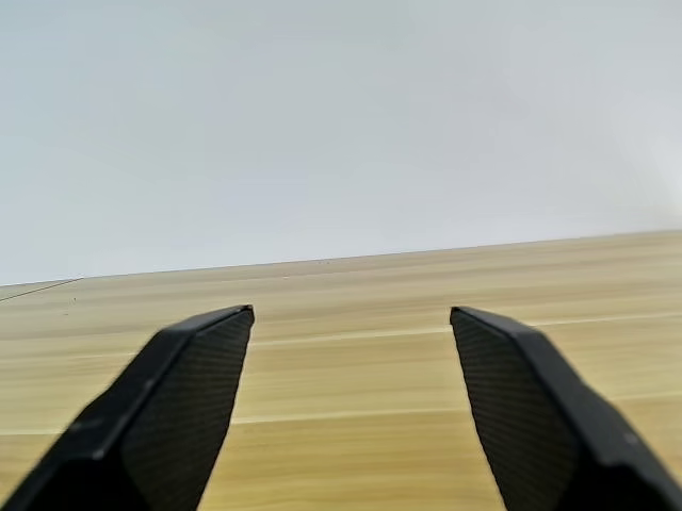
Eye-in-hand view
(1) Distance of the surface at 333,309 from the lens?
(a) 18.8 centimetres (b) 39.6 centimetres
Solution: b
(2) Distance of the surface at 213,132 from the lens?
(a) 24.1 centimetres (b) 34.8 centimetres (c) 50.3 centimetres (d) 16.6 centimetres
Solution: c
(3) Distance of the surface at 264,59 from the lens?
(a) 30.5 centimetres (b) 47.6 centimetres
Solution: b
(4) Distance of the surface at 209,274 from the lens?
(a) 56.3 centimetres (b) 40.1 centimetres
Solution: a
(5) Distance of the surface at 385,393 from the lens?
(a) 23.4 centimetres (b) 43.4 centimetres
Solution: a
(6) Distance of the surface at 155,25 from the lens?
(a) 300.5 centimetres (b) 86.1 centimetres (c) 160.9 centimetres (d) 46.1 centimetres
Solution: d
